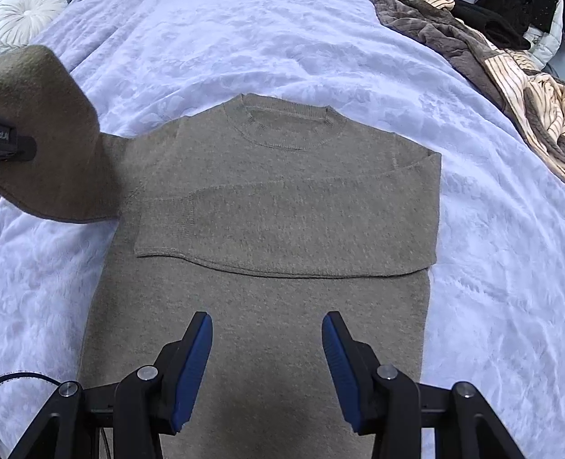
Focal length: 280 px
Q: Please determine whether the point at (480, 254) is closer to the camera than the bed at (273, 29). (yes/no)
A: Yes.
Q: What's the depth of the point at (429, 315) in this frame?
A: 11.1 inches.
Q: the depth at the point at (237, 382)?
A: 10.0 inches.
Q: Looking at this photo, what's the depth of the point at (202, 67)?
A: 18.0 inches.
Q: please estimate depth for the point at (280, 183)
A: 13.5 inches.
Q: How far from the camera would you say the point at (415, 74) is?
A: 16.9 inches.
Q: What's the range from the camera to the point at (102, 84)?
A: 17.2 inches.
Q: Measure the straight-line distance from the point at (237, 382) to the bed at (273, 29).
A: 25.1 inches.
